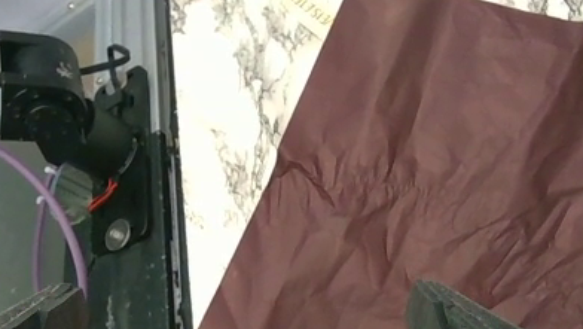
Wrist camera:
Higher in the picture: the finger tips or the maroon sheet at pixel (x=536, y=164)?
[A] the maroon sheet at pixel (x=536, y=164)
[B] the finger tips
[A] the maroon sheet at pixel (x=536, y=164)

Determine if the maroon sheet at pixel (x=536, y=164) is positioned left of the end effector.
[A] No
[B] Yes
[A] No

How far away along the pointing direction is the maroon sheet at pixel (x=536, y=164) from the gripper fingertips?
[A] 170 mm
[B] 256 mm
[A] 170 mm

